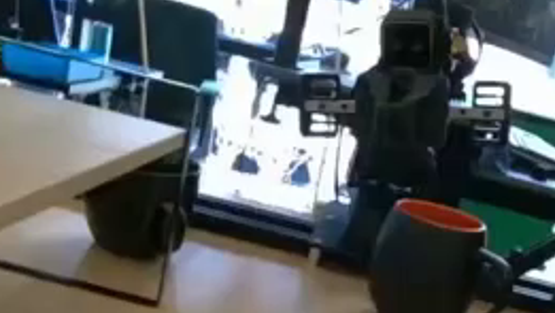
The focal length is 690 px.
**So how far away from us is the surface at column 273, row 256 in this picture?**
29.3 inches

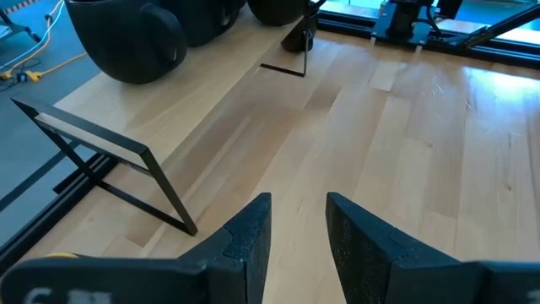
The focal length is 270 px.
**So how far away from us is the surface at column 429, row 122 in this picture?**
19.4 inches

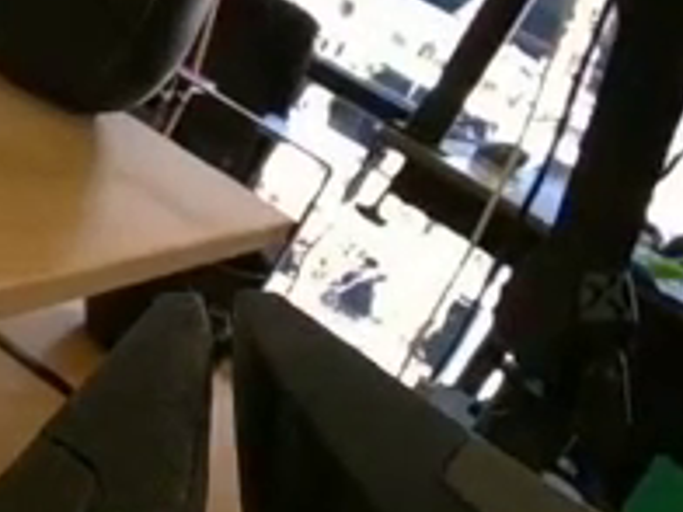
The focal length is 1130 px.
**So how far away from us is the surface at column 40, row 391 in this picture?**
23.2 inches

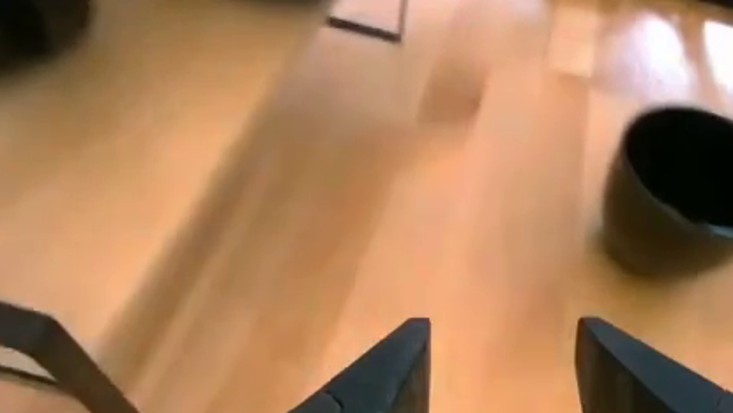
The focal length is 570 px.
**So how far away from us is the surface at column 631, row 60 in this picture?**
21.1 inches

